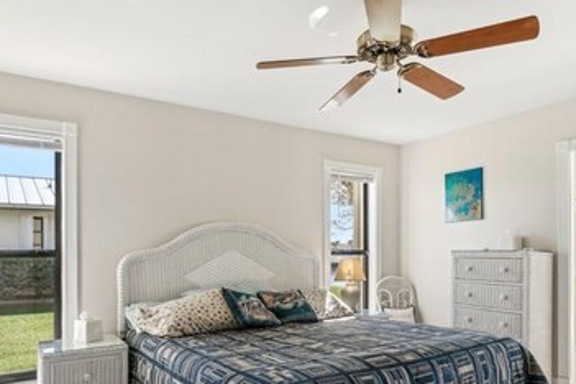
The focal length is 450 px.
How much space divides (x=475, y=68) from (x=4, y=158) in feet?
11.7

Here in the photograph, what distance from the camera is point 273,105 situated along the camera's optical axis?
422cm

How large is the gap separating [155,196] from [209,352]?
1.72 metres

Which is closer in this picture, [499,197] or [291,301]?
[291,301]

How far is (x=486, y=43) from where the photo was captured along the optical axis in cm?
214

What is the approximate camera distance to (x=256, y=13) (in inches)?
104

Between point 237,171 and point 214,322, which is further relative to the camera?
point 237,171

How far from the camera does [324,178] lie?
16.5 ft

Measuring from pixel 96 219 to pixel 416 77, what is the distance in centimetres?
261

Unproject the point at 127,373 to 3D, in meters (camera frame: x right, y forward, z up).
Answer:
(-1.15, 3.05, -1.30)

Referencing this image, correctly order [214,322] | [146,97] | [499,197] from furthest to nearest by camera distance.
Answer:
1. [499,197]
2. [146,97]
3. [214,322]

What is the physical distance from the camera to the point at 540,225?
432 centimetres

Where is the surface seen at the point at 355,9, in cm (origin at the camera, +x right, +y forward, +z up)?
(36, 261, 98)

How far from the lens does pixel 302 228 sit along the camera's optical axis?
481cm

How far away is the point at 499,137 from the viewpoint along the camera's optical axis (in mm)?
4753

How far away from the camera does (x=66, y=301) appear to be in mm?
3412

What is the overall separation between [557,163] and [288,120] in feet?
8.28

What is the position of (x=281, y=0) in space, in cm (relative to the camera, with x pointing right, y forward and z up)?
(-4, 251, 99)

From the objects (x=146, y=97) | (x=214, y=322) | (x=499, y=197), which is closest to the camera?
(x=214, y=322)

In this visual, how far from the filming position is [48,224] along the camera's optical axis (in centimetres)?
352

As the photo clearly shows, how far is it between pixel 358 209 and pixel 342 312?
5.49 ft

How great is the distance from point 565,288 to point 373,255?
1.98 metres
